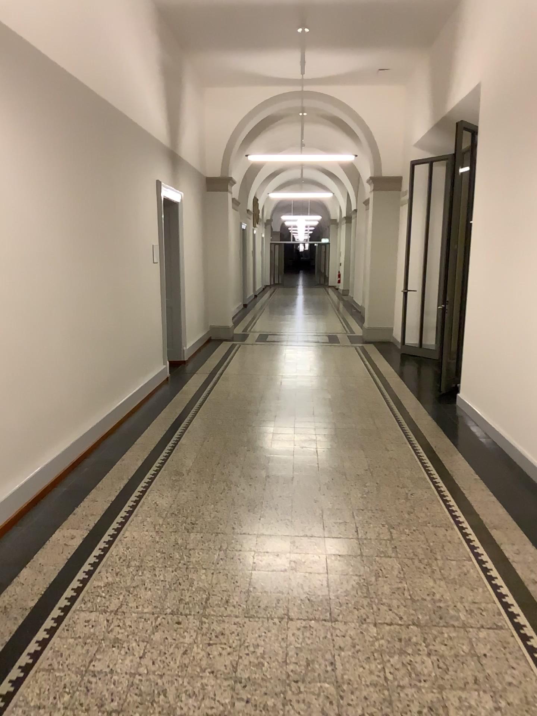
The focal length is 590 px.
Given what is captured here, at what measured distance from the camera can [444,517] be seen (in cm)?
386

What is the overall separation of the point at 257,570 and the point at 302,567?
9.5 inches

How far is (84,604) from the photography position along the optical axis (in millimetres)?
2834

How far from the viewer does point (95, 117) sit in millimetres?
4988

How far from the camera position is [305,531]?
3631 millimetres

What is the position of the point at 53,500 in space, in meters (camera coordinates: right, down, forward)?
(-1.47, 1.03, 4.07)

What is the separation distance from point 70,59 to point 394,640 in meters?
4.43

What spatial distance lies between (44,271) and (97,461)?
156cm

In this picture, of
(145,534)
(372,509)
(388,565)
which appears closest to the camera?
(388,565)

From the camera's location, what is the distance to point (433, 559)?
3.30 metres

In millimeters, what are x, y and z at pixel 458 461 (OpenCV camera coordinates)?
(1503, 875, 4664)

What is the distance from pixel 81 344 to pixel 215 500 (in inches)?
66.9

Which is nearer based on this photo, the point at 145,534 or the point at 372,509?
the point at 145,534

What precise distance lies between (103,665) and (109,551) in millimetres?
961

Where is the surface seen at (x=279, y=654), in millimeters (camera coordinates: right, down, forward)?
(52, 1279, 2494)

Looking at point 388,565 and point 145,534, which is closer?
point 388,565

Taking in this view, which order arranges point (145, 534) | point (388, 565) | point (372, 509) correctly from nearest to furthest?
point (388, 565) < point (145, 534) < point (372, 509)

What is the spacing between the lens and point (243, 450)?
4.97 m

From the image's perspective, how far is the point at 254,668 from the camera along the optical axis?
2.41m

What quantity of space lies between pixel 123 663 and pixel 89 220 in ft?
11.5

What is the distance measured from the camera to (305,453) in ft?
16.2

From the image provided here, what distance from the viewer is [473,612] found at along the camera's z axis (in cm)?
281
